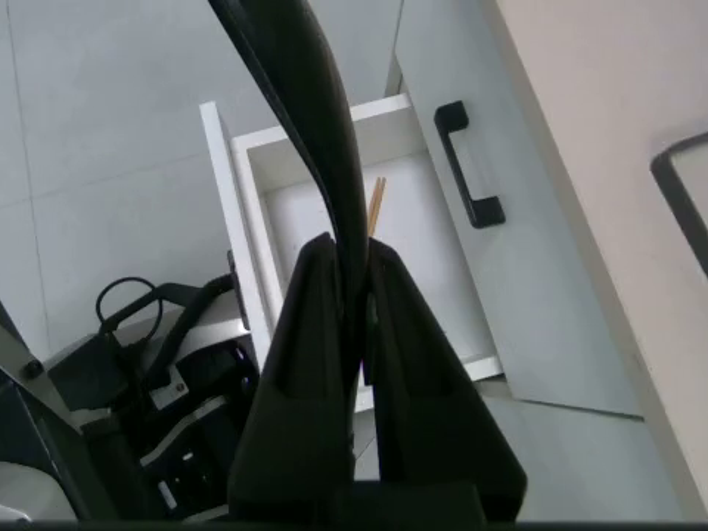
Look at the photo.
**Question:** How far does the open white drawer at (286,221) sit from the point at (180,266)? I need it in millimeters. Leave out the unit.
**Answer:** 407

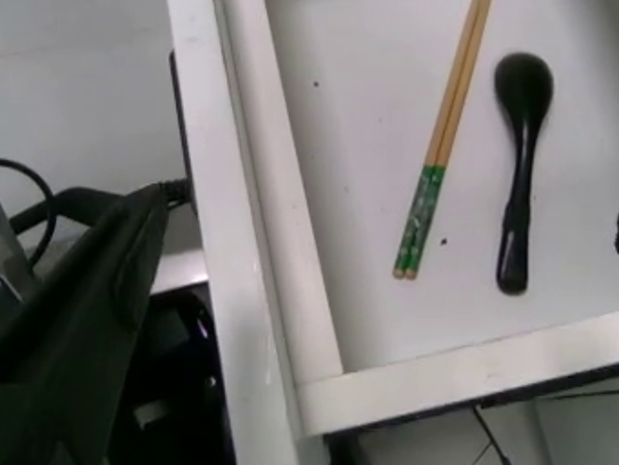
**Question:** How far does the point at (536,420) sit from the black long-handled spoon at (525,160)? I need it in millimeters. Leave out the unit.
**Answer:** 321

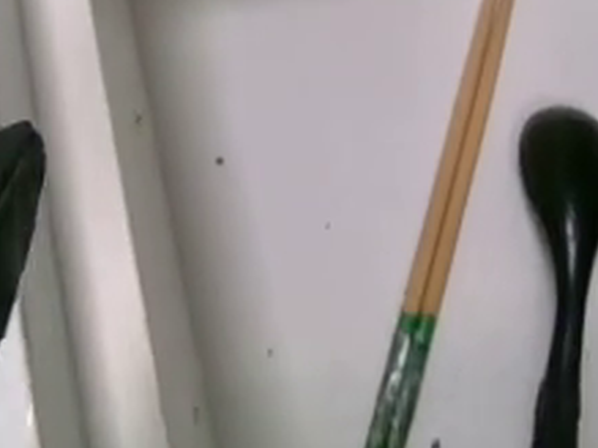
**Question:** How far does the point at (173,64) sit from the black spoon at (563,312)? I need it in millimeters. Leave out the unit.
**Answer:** 182

